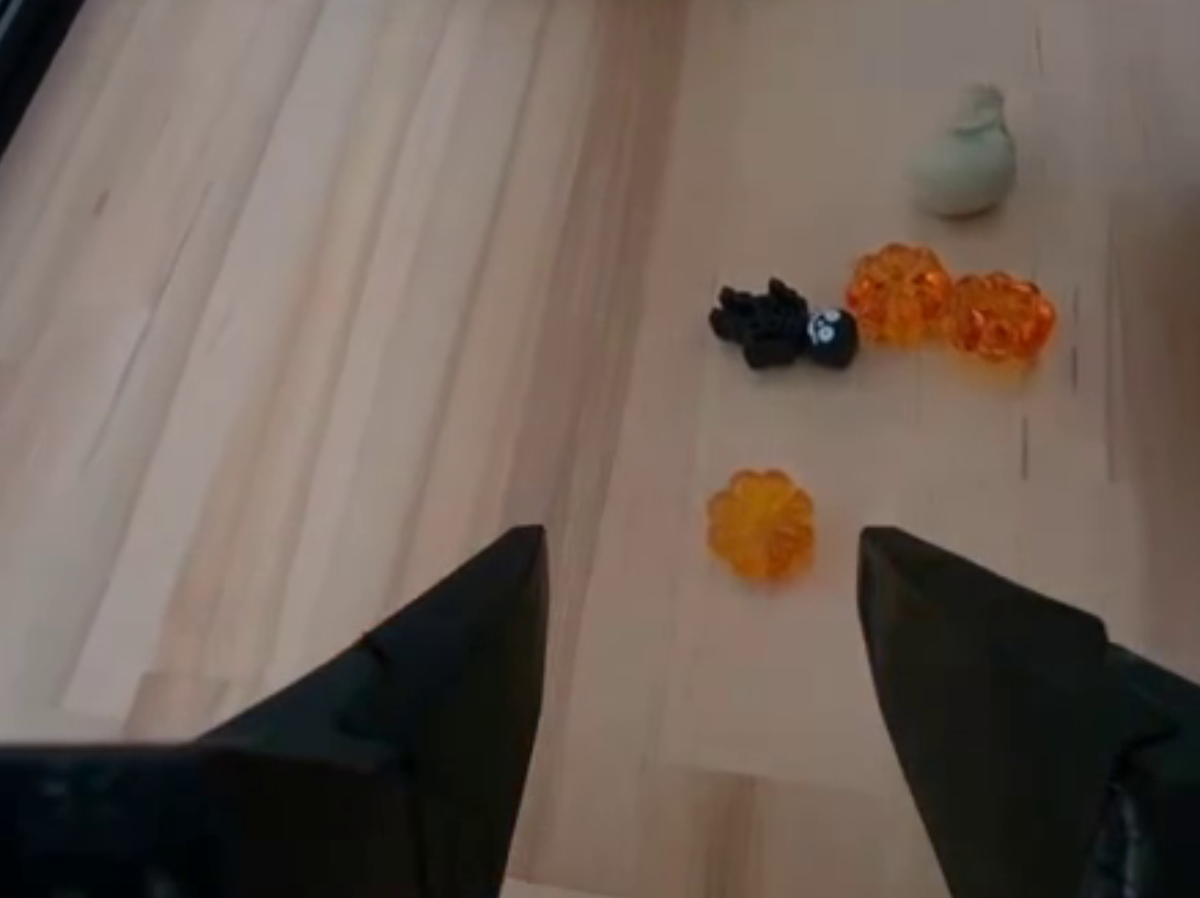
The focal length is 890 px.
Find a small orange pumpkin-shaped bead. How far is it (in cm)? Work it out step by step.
Position in the image: (762, 523)
Edges: (760, 470), (760, 583)
Size in the image = 583 - 470 = 113 px
True size ≈ 2.4 cm
Distance = focal length · true size / size in the image = 890 · 2.4 / 113 = 18.9 cm
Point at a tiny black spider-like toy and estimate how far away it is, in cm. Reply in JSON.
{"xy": [783, 330], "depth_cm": 20.6}
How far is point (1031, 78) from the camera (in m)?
0.23
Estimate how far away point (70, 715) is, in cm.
22.6
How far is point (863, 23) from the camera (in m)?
0.25
